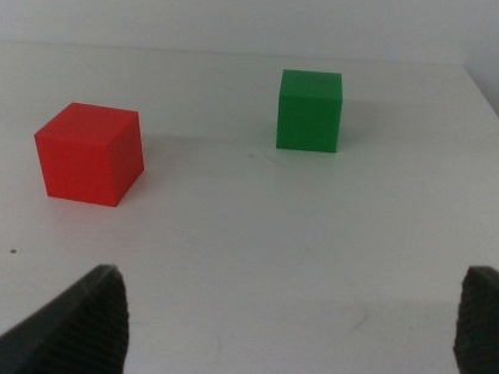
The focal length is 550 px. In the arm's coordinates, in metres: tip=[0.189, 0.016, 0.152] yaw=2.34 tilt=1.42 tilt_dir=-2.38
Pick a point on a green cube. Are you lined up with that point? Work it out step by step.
Green cube: at (309, 110)
Spot straight below the gripper: below the image
Error right in the image ≈ 0.031 m
Error up in the image ≈ 0.312 m
Image right, in the arm's axes = (cos(yaw), sin(yaw)) = (cos(2.34), sin(2.34)) = (-0.696, 0.718)
Image up, in the arm's axes = (-sin(yaw), cos(yaw)) = (-0.718, -0.696)
Move = error right * image right + error up * image up = 0.031 * (-0.696, 0.718) + 0.312 * (-0.718, -0.696) = (-0.246, -0.195) m
Goal = tip + move = (0.189, 0.016) + (-0.246, -0.195) = (-0.057, -0.179) m
Length of the move = sqrt((-0.246)^2 + (-0.195)^2) = 0.314 m
Lined up (within 0.02 m)? 0.314 >= 0.02, so no
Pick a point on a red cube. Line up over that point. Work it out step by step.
Red cube: at (91, 153)
Spot straight below the gripper: below the image
Error right in the image ≈ -0.120 m
Error up in the image ≈ 0.231 m
Image right, in the arm's axes = (cos(yaw), sin(yaw)) = (cos(2.34), sin(2.34)) = (-0.696, 0.718)
Image up, in the arm's axes = (-sin(yaw), cos(yaw)) = (-0.718, -0.696)
Move = error right * image right + error up * image up = -0.120 * (-0.696, 0.718) + 0.231 * (-0.718, -0.696) = (-0.082, -0.247) m
Goal = tip + move = (0.189, 0.016) + (-0.082, -0.247) = (0.107, -0.231) m
Length of the move = sqrt((-0.082)^2 + (-0.247)^2) = 0.260 m
Already lined up (within 0.02 m)? 0.260 >= 0.02, so no
